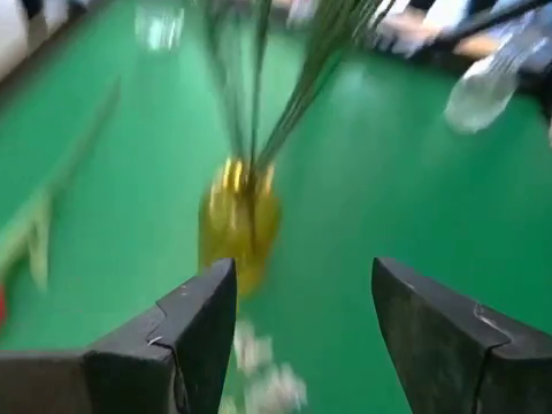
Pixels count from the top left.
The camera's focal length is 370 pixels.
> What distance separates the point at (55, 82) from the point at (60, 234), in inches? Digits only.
8.9
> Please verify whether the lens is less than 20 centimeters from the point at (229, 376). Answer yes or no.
No
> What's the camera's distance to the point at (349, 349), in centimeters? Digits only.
32.8
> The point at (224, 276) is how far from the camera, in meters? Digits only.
0.088
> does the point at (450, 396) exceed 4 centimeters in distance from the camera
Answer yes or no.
Yes
